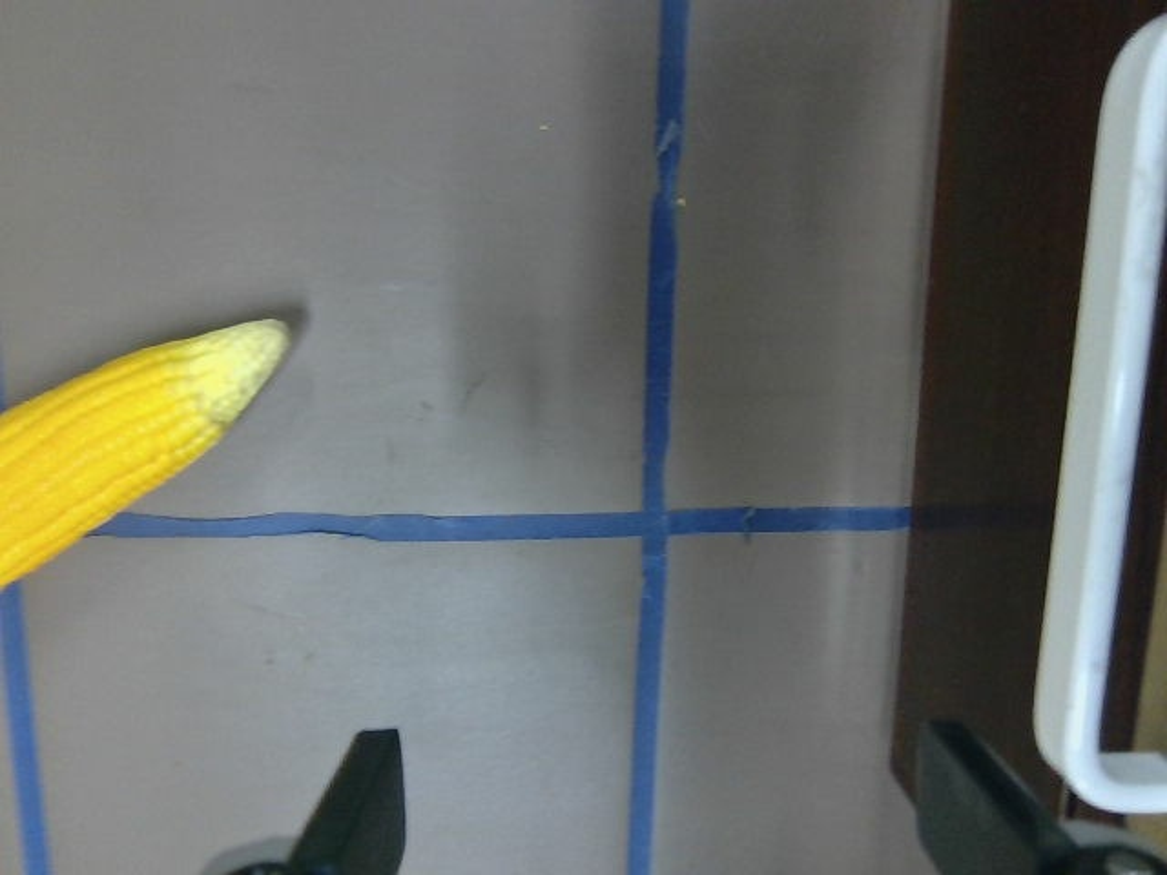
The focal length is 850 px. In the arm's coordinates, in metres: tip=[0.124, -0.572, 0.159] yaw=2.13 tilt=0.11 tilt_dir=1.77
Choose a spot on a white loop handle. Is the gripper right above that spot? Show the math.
White loop handle: pixel (1124, 232)
Going straight down, the gripper lands at: (577, 522)
Gap right in the picture ≈ 0.094 m
Gap up in the picture ≈ 0.096 m
Picture right, in the arm's axes = (cos(yaw), sin(yaw)) = (cos(2.13), sin(2.13)) = (-0.531, 0.848)
Picture up, in the arm's axes = (-sin(yaw), cos(yaw)) = (-0.848, -0.531)
Move = gap right · picture right + gap up · picture up = 0.094 · (-0.531, 0.848) + 0.096 · (-0.848, -0.531) = (-0.131, 0.029) m
Goal = tip + move = (0.124, -0.572) + (-0.131, 0.029) = (-0.007, -0.543) m
Distance to move = √((-0.131)² + 0.029²) = 0.134 m
Lined up (within 0.02 m)? 0.134 ≥ 0.02, so no
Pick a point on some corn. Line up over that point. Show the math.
Corn: pixel (95, 442)
Going straight down, the gripper lands at: (577, 522)
Gap right in the picture ≈ -0.158 m
Gap up in the picture ≈ 0.043 m
Picture right, in the arm's axes = (cos(yaw), sin(yaw)) = (cos(2.13), sin(2.13)) = (-0.531, 0.848)
Picture up, in the arm's axes = (-sin(yaw), cos(yaw)) = (-0.848, -0.531)
Move = gap right · picture right + gap up · picture up = -0.158 · (-0.531, 0.848) + 0.043 · (-0.848, -0.531) = (0.047, -0.157) m
Goal = tip + move = (0.124, -0.572) + (0.047, -0.157) = (0.171, -0.729) m
Distance to move = √(0.047² + (-0.157)²) = 0.164 m
Lined up before the move (within 0.02 m)? 0.164 ≥ 0.02, so no
